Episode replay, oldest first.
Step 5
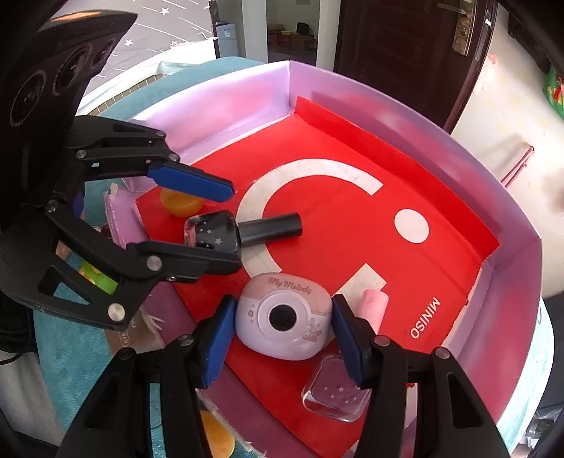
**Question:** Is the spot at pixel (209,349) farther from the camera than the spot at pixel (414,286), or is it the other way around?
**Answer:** The spot at pixel (414,286).

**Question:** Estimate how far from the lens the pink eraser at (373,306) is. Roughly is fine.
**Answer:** 11 centimetres.

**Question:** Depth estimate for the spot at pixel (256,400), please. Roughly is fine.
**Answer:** 10 centimetres.

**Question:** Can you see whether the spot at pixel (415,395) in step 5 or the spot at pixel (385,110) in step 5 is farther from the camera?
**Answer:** The spot at pixel (385,110) in step 5.

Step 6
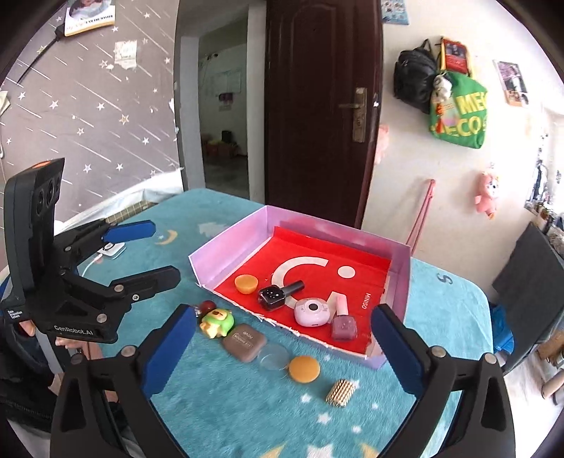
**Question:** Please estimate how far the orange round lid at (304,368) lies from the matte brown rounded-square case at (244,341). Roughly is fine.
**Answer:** 8 centimetres.

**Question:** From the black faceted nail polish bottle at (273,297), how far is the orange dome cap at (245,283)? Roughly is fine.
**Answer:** 5 centimetres.

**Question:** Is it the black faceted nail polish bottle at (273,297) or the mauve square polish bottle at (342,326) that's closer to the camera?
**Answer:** The mauve square polish bottle.

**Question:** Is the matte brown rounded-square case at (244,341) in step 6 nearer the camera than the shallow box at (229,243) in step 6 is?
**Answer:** Yes.

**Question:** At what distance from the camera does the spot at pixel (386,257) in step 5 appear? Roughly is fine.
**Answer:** 14 centimetres.

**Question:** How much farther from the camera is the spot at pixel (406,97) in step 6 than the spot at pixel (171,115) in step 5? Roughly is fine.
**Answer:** 59 centimetres.

